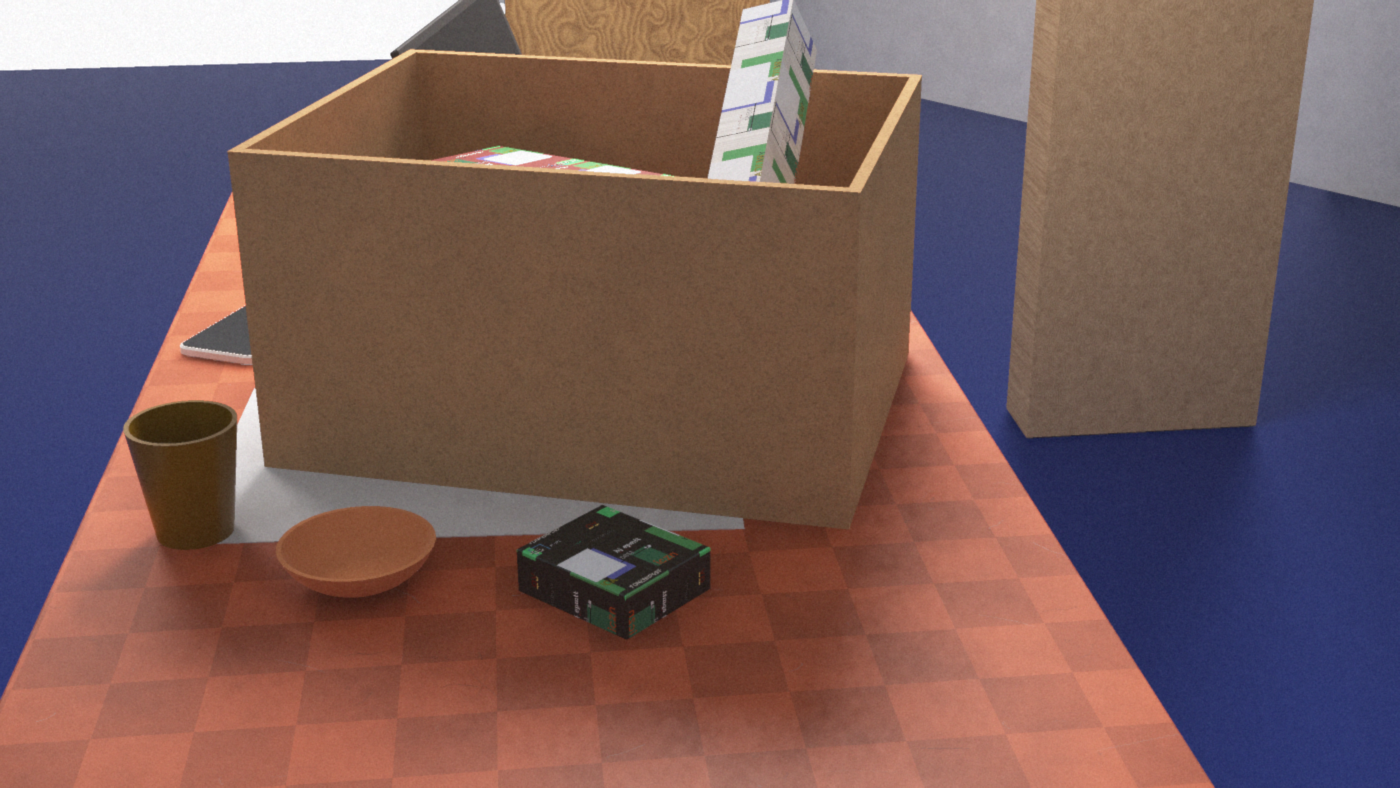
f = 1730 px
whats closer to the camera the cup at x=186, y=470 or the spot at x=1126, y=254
the cup at x=186, y=470
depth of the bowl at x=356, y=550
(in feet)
~3.5 ft
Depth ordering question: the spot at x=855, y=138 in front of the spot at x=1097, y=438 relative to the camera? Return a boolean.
true
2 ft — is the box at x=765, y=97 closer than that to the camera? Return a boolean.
false
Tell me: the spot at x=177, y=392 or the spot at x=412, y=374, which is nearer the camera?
the spot at x=412, y=374
